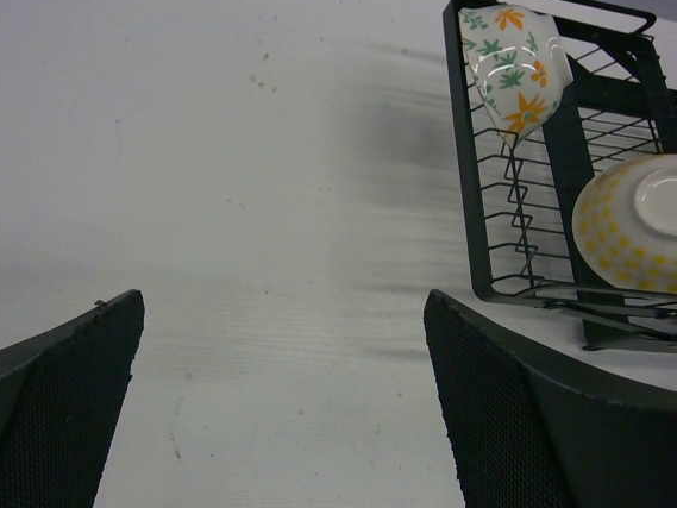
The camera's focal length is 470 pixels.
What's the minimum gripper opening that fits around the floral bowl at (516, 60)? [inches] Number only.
3
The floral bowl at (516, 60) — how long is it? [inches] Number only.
4
